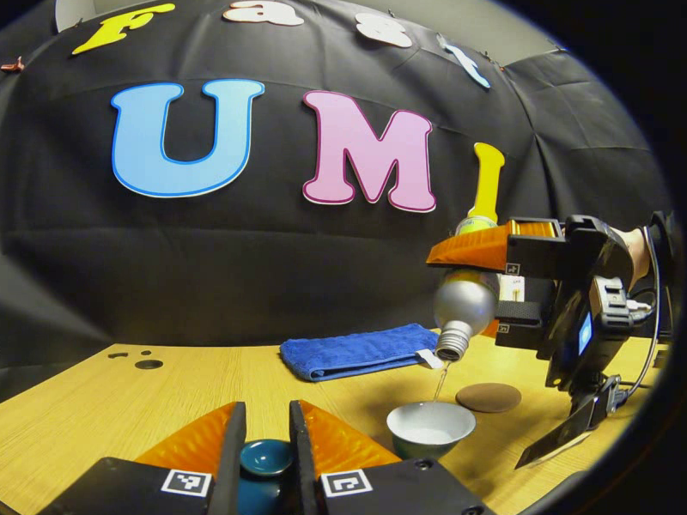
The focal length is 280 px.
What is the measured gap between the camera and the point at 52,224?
0.315 meters

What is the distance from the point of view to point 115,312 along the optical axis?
41.8 centimetres

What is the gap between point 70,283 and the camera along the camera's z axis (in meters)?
0.355

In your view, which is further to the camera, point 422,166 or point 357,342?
point 422,166

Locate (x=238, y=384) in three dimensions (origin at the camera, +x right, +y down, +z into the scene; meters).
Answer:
(-0.149, 0.221, 0.351)

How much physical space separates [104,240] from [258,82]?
504mm

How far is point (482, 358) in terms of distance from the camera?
1.555 feet

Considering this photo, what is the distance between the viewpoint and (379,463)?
0.073 metres

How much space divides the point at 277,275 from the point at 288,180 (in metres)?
0.223

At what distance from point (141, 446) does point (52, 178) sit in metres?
0.594

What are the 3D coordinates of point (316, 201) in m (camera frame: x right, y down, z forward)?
(-0.052, -0.133, 0.559)

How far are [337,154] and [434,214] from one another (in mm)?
308

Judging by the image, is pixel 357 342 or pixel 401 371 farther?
pixel 357 342

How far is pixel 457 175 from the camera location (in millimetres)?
713

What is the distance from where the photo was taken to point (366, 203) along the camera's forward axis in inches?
24.02

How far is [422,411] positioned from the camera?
8.47 inches

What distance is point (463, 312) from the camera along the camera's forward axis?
0.207 m

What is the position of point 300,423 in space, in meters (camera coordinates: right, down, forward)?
(-0.014, 0.086, 0.103)

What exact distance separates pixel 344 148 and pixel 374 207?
16.4 cm

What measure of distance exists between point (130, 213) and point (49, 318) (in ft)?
1.145

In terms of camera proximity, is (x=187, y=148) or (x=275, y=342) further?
(x=275, y=342)
